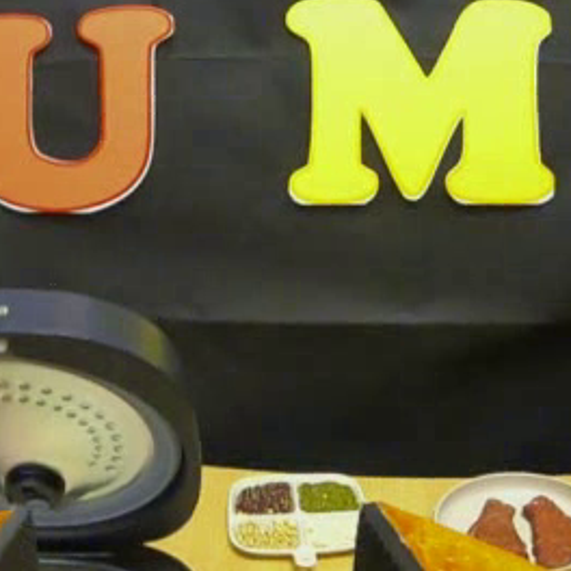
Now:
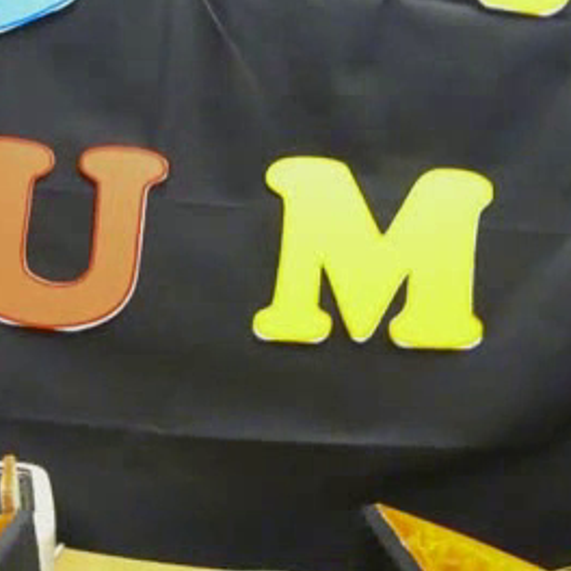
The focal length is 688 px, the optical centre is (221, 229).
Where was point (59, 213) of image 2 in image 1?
[63, 85]
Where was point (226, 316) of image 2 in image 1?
[258, 180]
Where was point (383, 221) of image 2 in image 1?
[427, 61]
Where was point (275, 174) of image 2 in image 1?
[297, 16]
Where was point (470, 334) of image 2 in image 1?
[540, 186]
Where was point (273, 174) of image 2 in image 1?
[295, 17]
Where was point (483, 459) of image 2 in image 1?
[565, 334]
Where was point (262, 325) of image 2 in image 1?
[300, 188]
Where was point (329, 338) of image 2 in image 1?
[378, 198]
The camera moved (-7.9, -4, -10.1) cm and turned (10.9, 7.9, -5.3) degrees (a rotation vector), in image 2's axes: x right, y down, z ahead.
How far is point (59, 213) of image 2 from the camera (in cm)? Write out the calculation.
Same point in image 1: (63, 85)
Lens distortion: too large to triangulate
Estimated depth ≈ 93.3 cm
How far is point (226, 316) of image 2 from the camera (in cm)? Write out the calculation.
Same point in image 1: (258, 180)
Lens distortion: too large to triangulate
Estimated depth ≈ 93.3 cm
